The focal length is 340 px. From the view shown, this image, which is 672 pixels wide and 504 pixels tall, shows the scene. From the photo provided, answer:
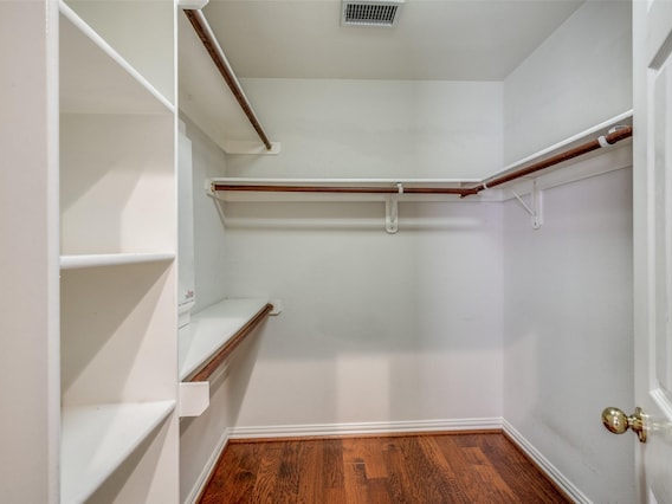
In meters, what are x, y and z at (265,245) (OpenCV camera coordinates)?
(-0.43, -0.04, 2.10)

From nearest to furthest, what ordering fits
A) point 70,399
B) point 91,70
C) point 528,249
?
1. point 91,70
2. point 70,399
3. point 528,249

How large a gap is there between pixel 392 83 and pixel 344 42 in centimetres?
51

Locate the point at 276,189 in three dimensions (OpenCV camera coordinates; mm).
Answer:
(-324, -338, 1863)

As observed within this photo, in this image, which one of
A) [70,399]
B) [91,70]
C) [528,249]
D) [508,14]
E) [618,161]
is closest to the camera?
[91,70]

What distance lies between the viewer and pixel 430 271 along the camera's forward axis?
2.13 meters

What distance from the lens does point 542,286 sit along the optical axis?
1736 millimetres

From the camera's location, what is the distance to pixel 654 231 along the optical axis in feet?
1.92

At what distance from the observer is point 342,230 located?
2.11 meters

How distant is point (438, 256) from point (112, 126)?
1787mm

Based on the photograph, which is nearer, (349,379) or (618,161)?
(618,161)

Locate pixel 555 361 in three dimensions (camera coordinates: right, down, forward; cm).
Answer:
(107, 54, 164)

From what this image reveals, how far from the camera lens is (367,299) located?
6.95ft

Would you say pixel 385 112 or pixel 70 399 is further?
pixel 385 112

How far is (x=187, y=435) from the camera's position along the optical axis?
1451mm

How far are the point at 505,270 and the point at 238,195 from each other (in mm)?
1711

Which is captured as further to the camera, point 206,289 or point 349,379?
point 349,379

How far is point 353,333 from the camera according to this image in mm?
2115

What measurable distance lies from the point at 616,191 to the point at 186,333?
5.65 ft

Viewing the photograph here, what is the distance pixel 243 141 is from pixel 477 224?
1538 millimetres

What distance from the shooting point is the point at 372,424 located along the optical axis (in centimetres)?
210

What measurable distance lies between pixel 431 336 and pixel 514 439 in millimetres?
748

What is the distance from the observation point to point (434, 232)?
2.13 metres
